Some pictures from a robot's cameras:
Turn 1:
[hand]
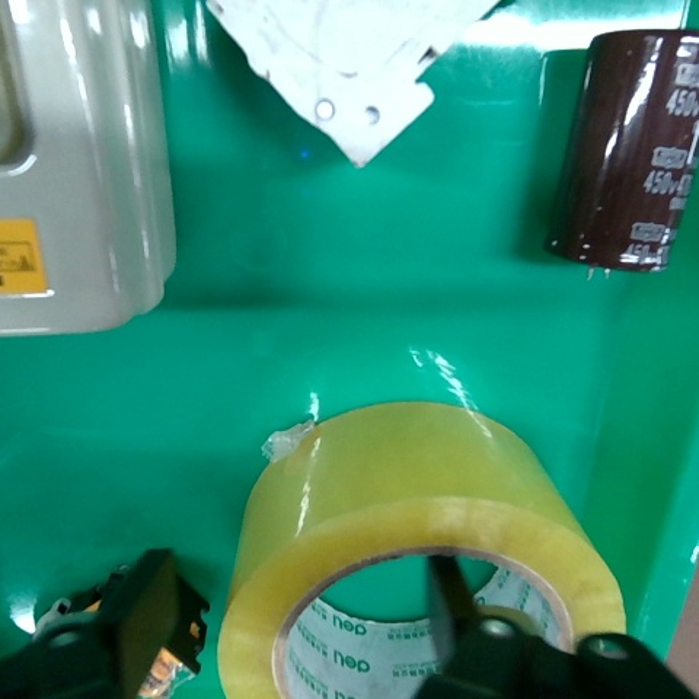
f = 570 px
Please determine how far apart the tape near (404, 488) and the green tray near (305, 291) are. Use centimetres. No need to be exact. 6 cm.
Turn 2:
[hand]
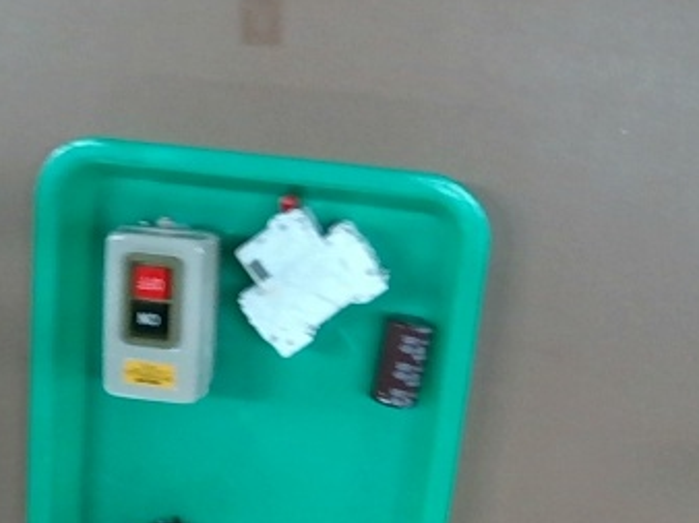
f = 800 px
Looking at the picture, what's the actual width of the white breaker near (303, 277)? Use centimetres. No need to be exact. 8 cm.
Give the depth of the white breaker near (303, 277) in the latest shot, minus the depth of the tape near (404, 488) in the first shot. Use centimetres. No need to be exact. 31 cm.
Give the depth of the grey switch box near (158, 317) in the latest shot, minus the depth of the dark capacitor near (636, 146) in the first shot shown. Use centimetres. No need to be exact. 32 cm.
